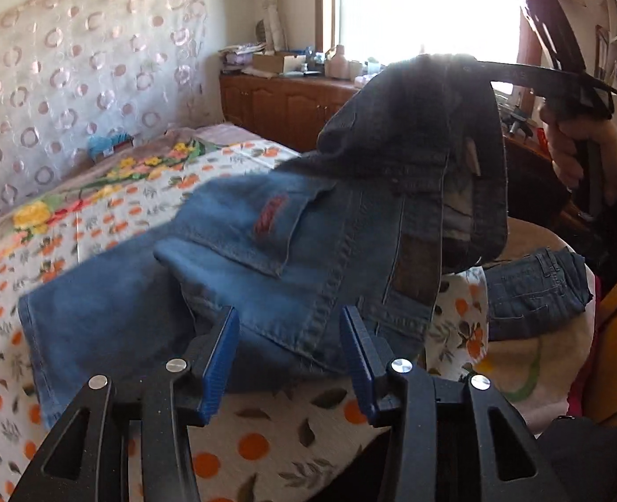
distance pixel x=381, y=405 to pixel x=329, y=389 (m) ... 0.139
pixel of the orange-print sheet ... x=251, y=442
